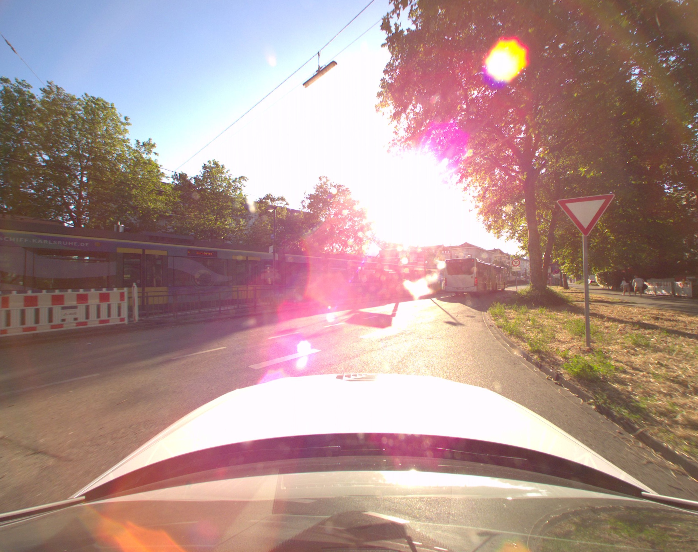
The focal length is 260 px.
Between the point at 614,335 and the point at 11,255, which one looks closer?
the point at 614,335

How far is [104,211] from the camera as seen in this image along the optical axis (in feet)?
73.3

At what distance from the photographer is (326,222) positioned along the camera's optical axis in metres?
36.9

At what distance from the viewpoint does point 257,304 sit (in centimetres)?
1248

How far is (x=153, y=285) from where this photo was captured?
10.2 metres

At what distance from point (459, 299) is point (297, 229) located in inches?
928

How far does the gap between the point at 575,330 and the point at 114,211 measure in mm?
33318

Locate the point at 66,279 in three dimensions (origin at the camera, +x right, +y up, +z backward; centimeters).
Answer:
(-930, -16, -845)

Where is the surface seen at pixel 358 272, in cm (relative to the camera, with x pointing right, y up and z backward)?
(34, 19, -2033)

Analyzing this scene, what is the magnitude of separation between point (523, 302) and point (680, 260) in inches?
746

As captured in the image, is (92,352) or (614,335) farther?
(614,335)

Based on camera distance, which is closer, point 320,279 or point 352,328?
point 352,328

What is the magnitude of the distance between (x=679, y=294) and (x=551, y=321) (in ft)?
65.7

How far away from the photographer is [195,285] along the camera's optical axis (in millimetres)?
11348

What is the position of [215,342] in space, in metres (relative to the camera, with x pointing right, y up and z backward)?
(-3.29, -1.59, -6.23)

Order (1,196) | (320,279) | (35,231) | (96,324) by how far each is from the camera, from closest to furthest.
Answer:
1. (96,324)
2. (35,231)
3. (320,279)
4. (1,196)

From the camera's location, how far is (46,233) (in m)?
8.23

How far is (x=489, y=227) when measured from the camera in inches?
892

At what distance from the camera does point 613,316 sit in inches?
335

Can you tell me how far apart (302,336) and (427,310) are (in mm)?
7214

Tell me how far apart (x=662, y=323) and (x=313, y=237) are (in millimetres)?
36051

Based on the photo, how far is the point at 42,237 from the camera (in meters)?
8.07

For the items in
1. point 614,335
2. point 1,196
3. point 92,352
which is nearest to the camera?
point 92,352
